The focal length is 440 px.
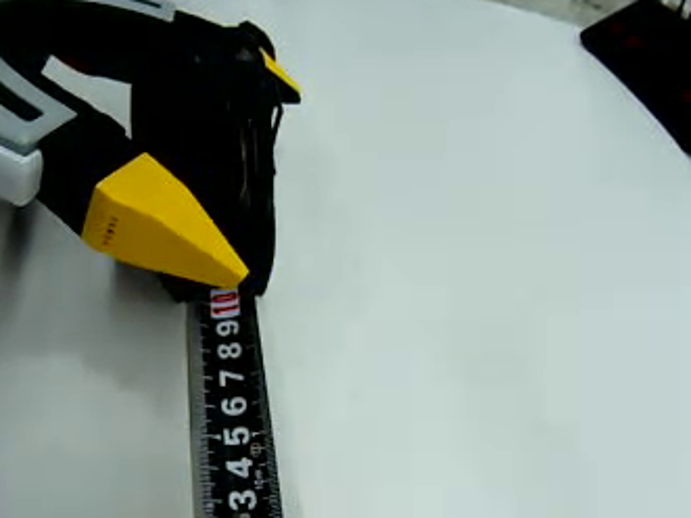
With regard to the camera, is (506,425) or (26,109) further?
(506,425)

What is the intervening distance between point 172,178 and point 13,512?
127 millimetres

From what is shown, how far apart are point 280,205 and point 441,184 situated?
0.082 meters

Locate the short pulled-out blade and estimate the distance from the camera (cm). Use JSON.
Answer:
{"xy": [232, 425], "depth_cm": 11.3}

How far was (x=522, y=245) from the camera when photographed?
20.4 cm

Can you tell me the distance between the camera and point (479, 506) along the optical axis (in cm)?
12.9

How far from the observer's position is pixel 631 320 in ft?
0.622

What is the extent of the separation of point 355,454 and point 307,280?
2.75 inches

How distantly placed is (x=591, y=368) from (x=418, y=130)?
0.506 feet

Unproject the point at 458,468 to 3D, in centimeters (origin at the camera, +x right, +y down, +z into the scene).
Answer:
(4.1, 6.9, 13.6)

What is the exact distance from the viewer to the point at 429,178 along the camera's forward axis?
222 mm

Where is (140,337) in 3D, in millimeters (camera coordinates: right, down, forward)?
(-76, 28, 150)

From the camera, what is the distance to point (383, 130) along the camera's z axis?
24.2 centimetres

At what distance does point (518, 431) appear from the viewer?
0.147 meters

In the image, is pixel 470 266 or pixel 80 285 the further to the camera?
pixel 470 266

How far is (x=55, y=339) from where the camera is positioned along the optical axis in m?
0.144

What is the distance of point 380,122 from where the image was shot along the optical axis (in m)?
0.247

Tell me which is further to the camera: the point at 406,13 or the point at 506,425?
the point at 406,13
